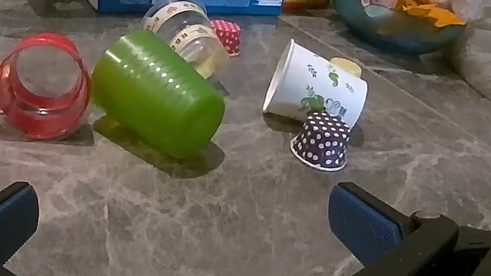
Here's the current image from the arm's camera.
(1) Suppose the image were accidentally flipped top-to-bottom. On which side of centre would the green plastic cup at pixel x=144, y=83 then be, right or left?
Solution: left
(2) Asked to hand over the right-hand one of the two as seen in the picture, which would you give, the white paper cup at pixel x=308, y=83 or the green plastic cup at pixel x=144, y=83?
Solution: the white paper cup
